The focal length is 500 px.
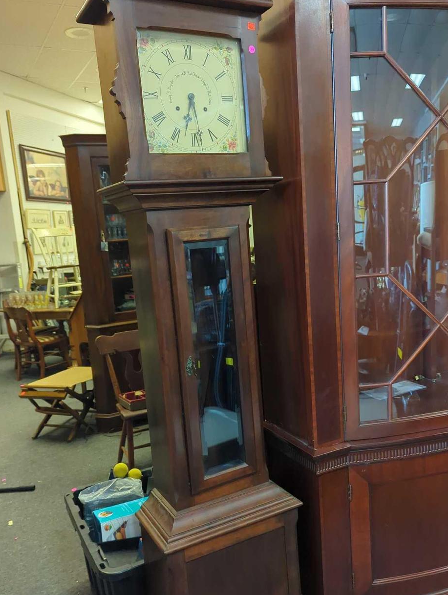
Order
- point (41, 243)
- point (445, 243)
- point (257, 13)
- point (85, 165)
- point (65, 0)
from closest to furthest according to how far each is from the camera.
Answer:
1. point (257, 13)
2. point (445, 243)
3. point (85, 165)
4. point (65, 0)
5. point (41, 243)

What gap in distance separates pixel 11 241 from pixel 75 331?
2.45 metres

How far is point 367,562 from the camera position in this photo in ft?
5.55

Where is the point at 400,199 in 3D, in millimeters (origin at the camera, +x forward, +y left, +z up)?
(1735, -613, 339)

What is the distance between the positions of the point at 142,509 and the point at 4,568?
1.17m

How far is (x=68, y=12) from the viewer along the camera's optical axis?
475 centimetres

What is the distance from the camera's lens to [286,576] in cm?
162

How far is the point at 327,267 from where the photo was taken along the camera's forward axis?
158 centimetres

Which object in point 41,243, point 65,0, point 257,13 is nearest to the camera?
point 257,13

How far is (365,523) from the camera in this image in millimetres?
1682

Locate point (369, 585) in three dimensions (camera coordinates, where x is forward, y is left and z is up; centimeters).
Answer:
(170, -51, -102)

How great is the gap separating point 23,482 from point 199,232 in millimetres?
2484

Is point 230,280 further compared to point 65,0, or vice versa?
point 65,0

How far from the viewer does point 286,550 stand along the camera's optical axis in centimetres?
161

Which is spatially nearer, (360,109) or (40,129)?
(360,109)

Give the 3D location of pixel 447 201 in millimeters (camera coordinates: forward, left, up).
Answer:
(1790, -805, 344)

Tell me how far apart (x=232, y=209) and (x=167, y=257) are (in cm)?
25

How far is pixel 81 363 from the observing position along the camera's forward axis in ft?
15.5

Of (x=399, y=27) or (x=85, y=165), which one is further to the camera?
(x=85, y=165)

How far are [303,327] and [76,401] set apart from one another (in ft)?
12.0

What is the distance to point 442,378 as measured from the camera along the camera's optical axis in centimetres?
182

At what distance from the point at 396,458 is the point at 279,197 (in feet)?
3.18

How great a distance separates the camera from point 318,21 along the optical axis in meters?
1.50
